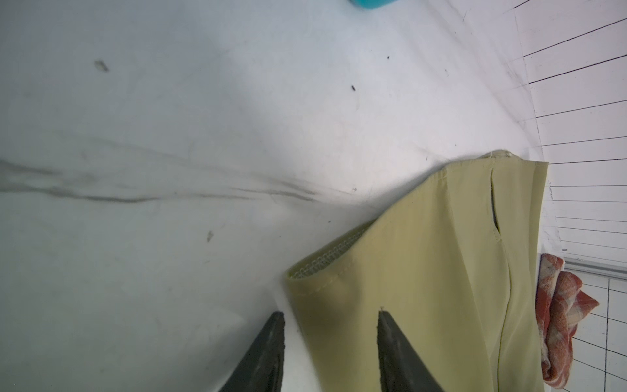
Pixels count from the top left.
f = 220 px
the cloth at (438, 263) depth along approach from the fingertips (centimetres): 7.0
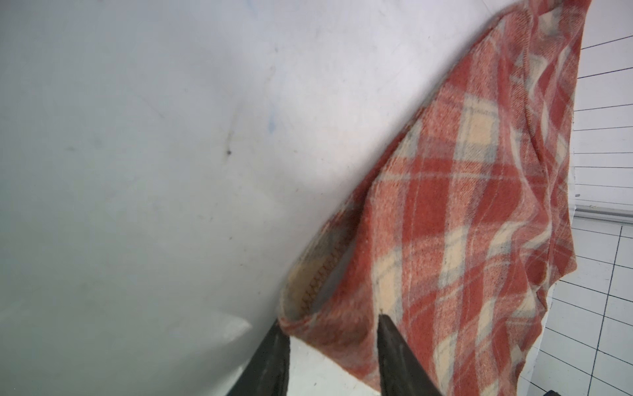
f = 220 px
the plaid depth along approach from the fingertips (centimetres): 8.1
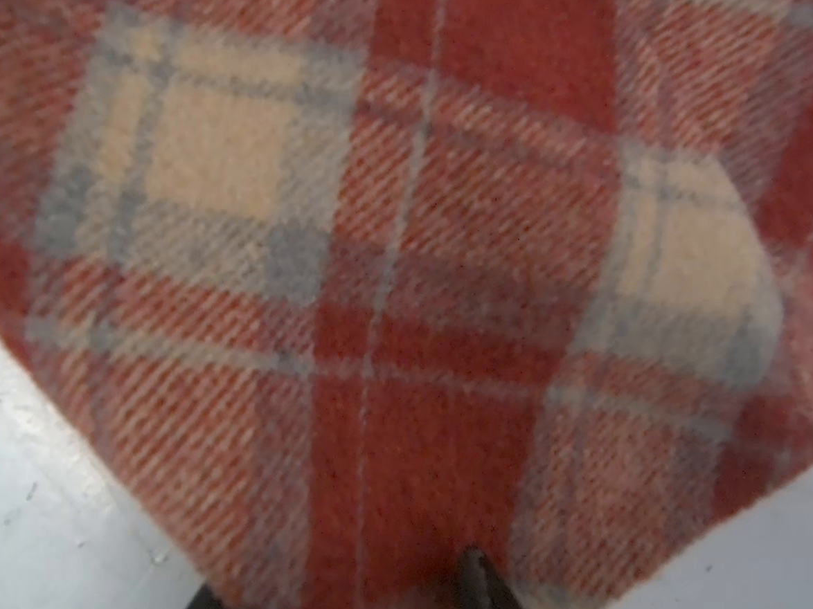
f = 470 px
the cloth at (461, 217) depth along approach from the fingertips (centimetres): 2.4
